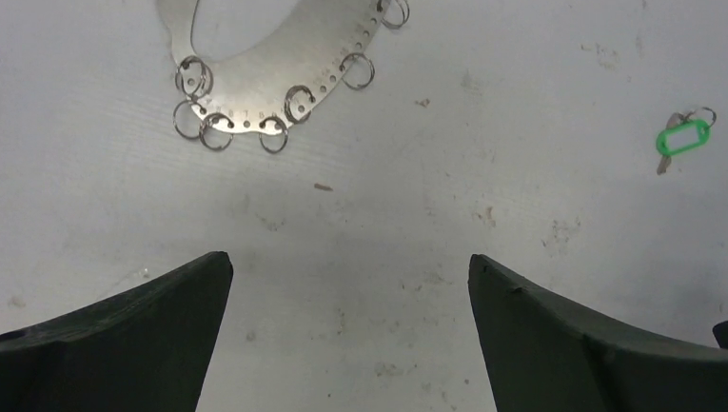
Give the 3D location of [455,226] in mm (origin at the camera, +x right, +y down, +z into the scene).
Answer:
(67, 15, 302)

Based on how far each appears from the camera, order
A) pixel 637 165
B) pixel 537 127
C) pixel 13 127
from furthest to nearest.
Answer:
pixel 637 165
pixel 537 127
pixel 13 127

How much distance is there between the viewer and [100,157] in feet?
0.800

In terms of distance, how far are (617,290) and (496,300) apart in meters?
0.286

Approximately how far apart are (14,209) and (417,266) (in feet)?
0.826

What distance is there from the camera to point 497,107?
305 millimetres

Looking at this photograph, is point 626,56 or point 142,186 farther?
point 626,56

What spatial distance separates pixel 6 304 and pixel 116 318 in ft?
0.724

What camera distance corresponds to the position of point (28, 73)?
0.763 ft

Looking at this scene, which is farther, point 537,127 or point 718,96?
point 718,96

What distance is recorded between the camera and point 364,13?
27.7 centimetres

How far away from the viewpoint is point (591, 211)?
0.330 metres

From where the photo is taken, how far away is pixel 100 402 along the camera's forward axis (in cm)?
7.6

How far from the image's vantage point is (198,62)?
253 mm

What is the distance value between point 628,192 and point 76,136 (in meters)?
0.400

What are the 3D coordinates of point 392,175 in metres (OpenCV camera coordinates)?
(0.020, -0.021, 0.288)

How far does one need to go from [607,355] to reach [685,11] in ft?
1.319

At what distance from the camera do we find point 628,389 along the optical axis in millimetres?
58

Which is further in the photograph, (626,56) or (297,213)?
(626,56)

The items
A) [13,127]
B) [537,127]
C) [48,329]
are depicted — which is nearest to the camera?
[48,329]

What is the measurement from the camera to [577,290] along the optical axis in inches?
13.03

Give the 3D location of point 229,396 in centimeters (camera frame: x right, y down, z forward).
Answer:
(-9.0, 12.7, 27.0)

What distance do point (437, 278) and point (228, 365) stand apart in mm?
156
